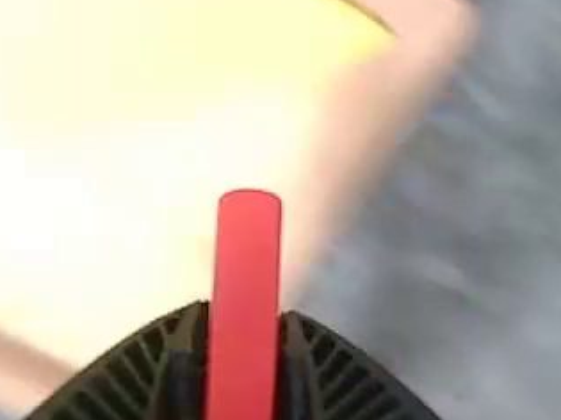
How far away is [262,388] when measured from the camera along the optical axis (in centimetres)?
11.3

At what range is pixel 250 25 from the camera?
0.140 m

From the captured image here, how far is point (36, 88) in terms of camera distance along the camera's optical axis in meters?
0.148

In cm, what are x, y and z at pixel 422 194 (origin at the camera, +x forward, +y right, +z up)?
(15.8, 2.8, 0.3)

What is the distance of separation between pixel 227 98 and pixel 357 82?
0.94 inches

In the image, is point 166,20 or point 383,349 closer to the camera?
point 166,20

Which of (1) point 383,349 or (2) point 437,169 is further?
(1) point 383,349

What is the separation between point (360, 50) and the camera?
14.1 centimetres

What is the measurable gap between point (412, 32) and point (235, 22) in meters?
0.030

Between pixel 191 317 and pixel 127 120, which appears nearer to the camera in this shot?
pixel 191 317

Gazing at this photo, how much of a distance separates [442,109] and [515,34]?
0.018m

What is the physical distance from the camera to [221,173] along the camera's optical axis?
0.509 ft

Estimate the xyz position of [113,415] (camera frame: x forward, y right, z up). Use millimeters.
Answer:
(101, -21, -26)

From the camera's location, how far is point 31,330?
6.86 inches

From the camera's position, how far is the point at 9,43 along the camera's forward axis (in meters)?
0.144

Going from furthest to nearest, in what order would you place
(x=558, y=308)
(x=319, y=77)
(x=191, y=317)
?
(x=558, y=308) > (x=319, y=77) > (x=191, y=317)

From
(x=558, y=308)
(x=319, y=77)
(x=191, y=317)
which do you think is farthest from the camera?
(x=558, y=308)

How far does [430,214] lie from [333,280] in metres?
0.025

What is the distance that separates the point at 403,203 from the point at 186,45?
0.172ft

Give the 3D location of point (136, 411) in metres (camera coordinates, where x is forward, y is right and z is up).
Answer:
(0.103, -0.018, -0.026)

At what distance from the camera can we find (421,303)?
0.170 metres

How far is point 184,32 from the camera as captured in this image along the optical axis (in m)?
0.141
